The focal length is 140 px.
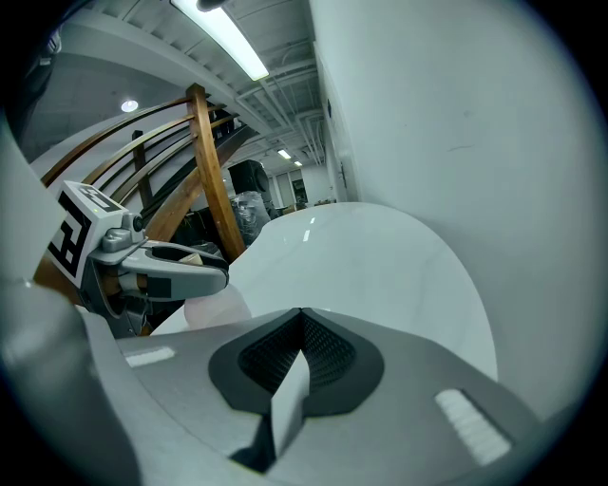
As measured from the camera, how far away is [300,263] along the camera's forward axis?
0.990ft

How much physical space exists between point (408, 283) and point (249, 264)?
0.35 m

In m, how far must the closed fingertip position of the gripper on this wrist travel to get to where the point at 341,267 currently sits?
0.16

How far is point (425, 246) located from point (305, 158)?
3.49 m

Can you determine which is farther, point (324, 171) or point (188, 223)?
point (324, 171)

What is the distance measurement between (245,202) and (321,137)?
94.19 inches

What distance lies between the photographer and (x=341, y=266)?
0.815 ft

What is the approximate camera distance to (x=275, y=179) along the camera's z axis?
11.455ft

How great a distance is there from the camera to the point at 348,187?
149.2 cm

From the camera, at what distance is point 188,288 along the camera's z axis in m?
0.10

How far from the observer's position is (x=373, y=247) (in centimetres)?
27.3

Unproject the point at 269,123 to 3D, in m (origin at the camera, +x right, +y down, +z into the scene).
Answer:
(-0.664, -2.233, 2.227)

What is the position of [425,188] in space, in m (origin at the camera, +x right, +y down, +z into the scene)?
(0.280, -0.126, 0.267)

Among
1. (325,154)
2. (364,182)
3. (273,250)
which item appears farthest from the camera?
(325,154)

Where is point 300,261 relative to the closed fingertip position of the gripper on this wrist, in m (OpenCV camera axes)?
(-0.002, -0.011, 0.203)

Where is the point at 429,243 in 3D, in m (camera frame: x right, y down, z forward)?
(0.226, 0.002, 0.213)

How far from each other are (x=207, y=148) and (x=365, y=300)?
5.157 feet

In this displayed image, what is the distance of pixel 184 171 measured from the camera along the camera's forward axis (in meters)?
1.42

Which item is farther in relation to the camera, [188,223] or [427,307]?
[188,223]

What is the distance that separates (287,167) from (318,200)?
115.4cm

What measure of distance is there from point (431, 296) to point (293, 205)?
3.81 m

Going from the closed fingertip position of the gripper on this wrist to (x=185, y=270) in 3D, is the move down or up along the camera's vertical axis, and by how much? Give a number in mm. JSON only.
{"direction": "up", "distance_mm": 29}

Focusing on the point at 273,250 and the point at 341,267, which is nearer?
the point at 341,267

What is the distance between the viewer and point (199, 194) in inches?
43.45

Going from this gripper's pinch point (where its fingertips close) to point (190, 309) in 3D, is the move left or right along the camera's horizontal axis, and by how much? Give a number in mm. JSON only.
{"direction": "left", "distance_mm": 104}

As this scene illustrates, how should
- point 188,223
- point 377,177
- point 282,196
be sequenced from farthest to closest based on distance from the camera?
point 282,196, point 188,223, point 377,177

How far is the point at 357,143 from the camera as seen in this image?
700mm
